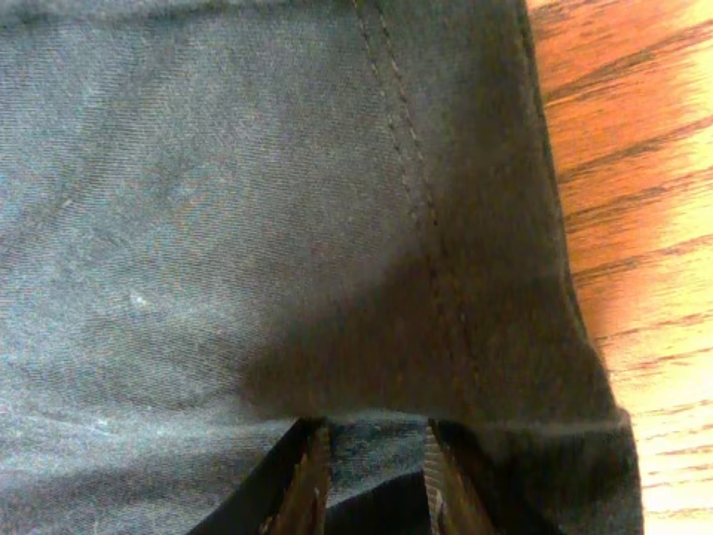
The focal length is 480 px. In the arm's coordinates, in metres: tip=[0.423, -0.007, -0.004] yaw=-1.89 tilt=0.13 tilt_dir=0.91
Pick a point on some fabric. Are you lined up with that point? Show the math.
Fabric: at (236, 238)
Spot straight below the gripper: (376, 433)
Gap right in the picture ≈ -0.026 m
Gap up in the picture ≈ 0.040 m
Picture right, in the arm's axes = (cos(yaw), sin(yaw)) = (cos(-1.89), sin(-1.89)) = (-0.314, -0.949)
Picture up, in the arm's axes = (-sin(yaw), cos(yaw)) = (0.949, -0.314)
Move = gap right × picture right + gap up × picture up = -0.026 × (-0.314, -0.949) + 0.040 × (0.949, -0.314) = (0.046, 0.012) m
Target = tip + move = (0.423, -0.007) + (0.046, 0.012) = (0.469, 0.005) m
Distance to move = √(0.046² + 0.012²) = 0.048 m
Lined up (within 0.02 m)? 0.048 ≥ 0.02, so no
